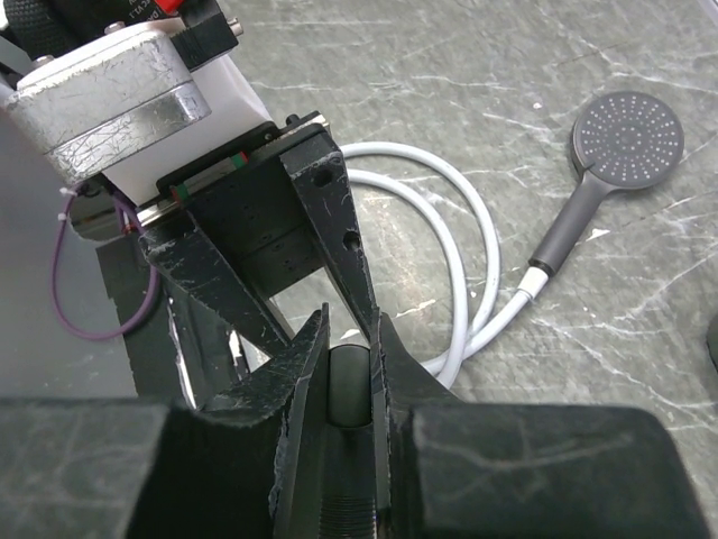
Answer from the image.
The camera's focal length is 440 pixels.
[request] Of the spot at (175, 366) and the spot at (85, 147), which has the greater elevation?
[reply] the spot at (85, 147)
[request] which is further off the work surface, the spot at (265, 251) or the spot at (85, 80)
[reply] the spot at (85, 80)
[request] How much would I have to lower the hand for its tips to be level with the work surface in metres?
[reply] 0.329 m
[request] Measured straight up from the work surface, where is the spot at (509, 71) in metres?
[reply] 0.000 m
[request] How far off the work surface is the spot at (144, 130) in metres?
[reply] 0.383 m
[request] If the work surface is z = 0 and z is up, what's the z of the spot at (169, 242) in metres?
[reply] 0.333 m
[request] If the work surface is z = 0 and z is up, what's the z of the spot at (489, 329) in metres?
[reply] 0.017 m
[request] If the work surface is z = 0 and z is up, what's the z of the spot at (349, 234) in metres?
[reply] 0.302 m
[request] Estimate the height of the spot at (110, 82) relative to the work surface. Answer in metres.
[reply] 0.391 m
